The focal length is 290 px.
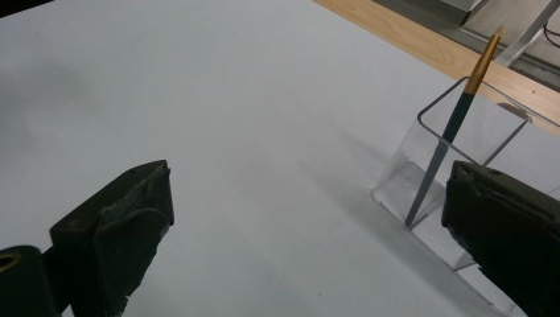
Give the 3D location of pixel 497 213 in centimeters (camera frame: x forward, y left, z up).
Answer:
(7.0, -5.4, -1.4)

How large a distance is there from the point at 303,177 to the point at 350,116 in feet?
0.293

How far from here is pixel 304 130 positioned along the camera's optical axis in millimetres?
287

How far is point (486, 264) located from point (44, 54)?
459mm

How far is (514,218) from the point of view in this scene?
66 mm

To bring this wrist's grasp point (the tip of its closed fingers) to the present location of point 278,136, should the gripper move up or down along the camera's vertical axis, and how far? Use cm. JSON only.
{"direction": "up", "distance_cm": 2.8}

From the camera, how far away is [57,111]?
0.976 ft

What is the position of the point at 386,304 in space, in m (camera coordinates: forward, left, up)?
(0.204, -0.076, -0.105)

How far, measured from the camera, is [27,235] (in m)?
0.228

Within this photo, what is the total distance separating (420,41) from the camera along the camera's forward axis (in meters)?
0.399

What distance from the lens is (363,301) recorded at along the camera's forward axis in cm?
20.5

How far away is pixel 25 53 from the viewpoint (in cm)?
34.4

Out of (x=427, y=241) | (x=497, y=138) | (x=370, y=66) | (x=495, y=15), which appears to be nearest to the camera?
(x=497, y=138)

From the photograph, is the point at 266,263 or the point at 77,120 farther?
the point at 77,120

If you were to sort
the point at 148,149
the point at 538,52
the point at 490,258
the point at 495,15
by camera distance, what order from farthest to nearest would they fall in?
the point at 495,15 → the point at 538,52 → the point at 148,149 → the point at 490,258

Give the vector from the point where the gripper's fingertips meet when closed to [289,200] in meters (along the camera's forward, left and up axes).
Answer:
(0.134, 0.000, -0.029)

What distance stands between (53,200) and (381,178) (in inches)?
10.97

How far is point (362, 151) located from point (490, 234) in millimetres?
205

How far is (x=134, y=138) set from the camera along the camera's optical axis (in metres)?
0.281

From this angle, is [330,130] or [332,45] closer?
[330,130]

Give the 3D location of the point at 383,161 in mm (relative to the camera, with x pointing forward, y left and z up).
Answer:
(268, -97, -3)

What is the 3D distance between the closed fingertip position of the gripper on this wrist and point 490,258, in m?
0.063

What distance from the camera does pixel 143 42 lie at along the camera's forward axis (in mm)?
360

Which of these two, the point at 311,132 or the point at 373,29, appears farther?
the point at 373,29

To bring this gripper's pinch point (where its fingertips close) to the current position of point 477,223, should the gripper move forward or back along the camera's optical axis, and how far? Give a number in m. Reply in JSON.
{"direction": "back", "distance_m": 0.037}

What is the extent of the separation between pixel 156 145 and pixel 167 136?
0.014 m

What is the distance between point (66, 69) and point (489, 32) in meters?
1.771
